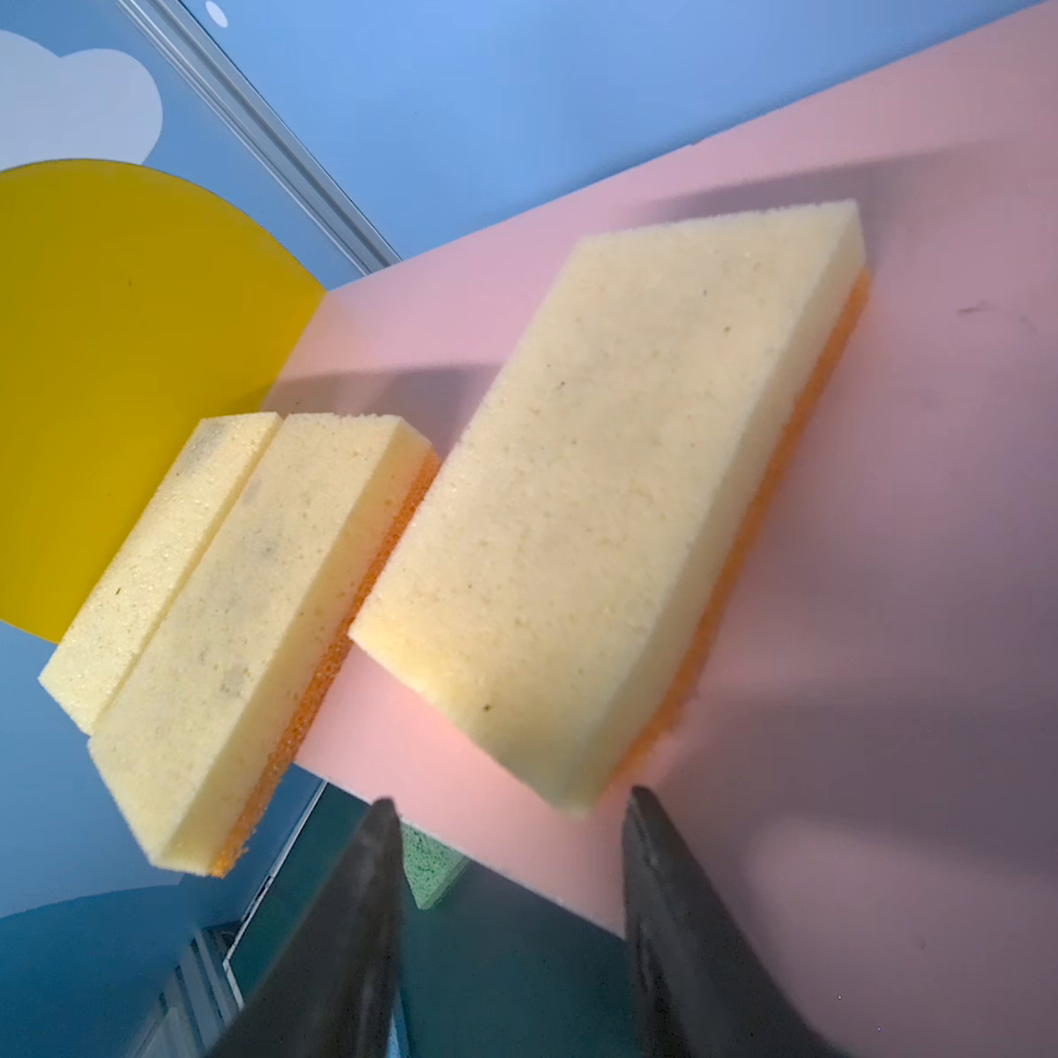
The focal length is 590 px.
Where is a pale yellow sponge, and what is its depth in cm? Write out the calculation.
Pixel: (546, 600)
Edge pixels: (473, 739), (774, 211)
Size in the image = sqrt((774 - 473)^2 + (739 - 211)^2) = 608 px
Physical size: about 11.3 cm
Distance from the camera = focal length * physical size / size in the image = 590 * 11.3 / 608 = 11.0 cm
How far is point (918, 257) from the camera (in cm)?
12.0
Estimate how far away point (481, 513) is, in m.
0.130
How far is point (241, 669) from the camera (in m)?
0.154
